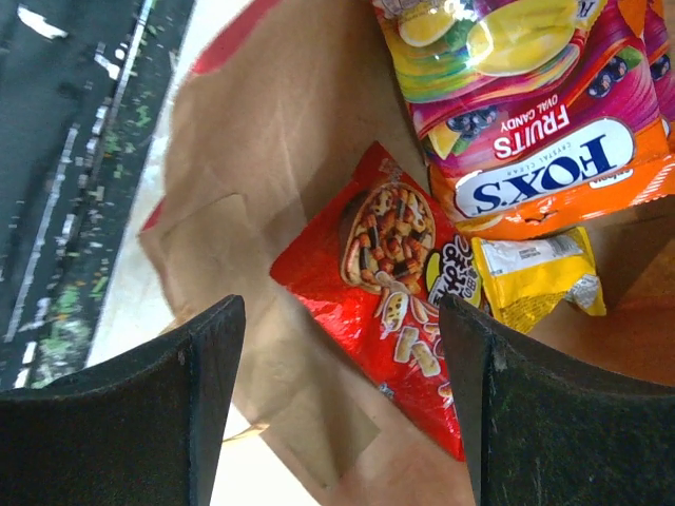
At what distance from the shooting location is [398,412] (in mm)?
211

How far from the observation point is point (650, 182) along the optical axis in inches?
8.74

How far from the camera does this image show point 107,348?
0.626 ft

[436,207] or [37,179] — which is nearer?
[37,179]

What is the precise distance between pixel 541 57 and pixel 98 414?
218 millimetres

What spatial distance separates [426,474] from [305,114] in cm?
18.3

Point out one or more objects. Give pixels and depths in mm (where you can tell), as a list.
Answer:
- red packet (406, 274): 204 mm
- paper bag (286, 138)

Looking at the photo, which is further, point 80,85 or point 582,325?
point 582,325

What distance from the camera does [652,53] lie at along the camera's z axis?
0.22m

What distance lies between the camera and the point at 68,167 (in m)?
0.18

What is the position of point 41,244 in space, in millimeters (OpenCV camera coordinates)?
(-131, -6, 177)

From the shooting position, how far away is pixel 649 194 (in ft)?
0.74

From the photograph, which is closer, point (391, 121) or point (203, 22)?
point (203, 22)

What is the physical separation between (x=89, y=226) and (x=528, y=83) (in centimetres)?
21.7

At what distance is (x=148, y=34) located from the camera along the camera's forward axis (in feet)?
0.63

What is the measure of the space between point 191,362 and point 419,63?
0.563 feet

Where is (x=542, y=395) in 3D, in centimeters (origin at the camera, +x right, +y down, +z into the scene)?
(3.5, 2.4, 7.2)

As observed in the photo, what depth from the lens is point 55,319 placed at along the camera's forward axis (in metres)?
0.19
